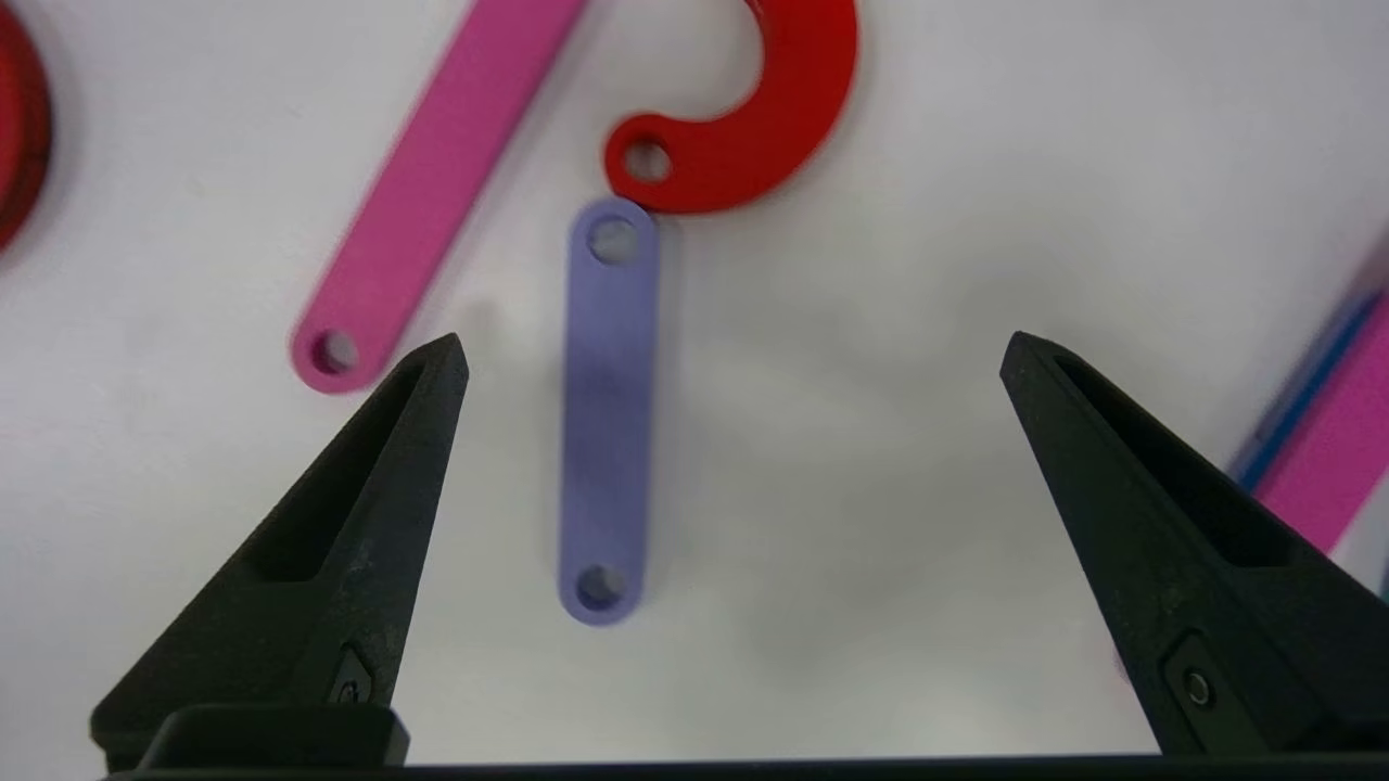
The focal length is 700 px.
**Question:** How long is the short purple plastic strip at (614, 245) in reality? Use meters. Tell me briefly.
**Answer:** Best guess, 0.089 m.

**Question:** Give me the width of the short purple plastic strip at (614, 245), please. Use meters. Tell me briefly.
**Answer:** I'd say 0.018 m.

